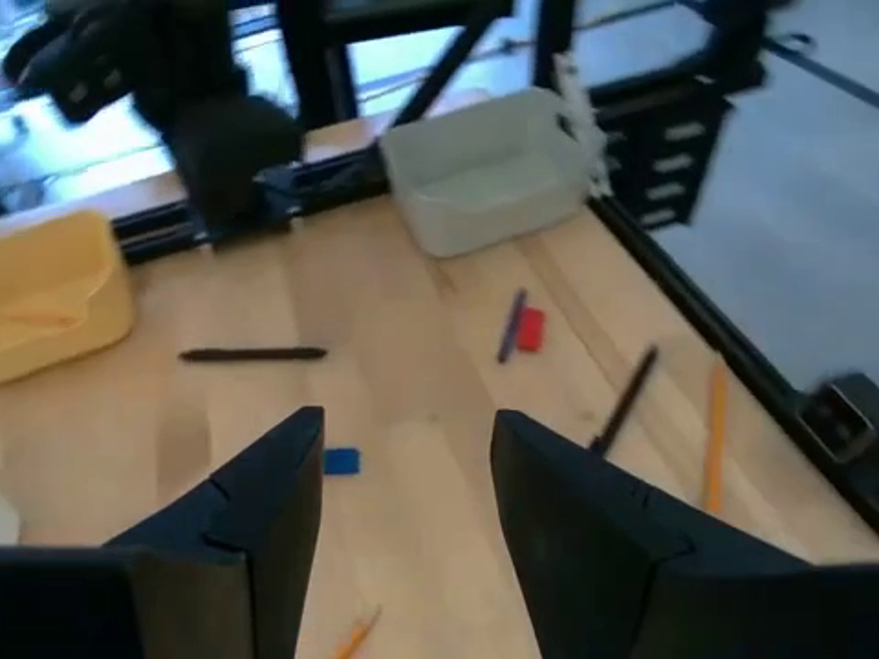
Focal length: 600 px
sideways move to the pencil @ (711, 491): right: 9.3 in
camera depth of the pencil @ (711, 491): 16.1 in
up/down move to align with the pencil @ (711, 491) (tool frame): down: 7.3 in
